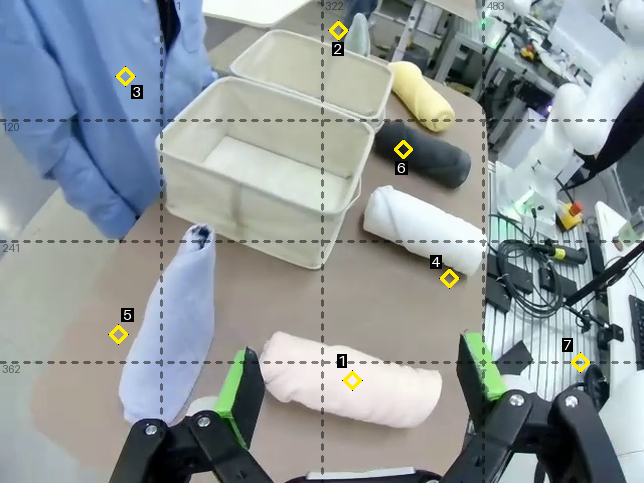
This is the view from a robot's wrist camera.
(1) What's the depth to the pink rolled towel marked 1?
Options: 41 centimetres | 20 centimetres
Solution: 41 centimetres
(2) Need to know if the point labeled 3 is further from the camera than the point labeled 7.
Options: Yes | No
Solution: No
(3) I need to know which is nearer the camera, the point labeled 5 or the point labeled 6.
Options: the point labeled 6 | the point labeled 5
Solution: the point labeled 5
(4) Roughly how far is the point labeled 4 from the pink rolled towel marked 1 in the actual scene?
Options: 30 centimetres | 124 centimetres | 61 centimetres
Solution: 30 centimetres
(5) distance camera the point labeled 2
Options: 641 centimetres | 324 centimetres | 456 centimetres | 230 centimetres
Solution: 324 centimetres
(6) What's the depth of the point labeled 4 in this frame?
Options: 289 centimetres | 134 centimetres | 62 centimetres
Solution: 62 centimetres
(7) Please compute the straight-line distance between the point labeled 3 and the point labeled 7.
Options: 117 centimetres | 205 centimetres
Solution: 117 centimetres
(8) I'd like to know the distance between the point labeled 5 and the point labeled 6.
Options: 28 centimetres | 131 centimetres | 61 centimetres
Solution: 61 centimetres
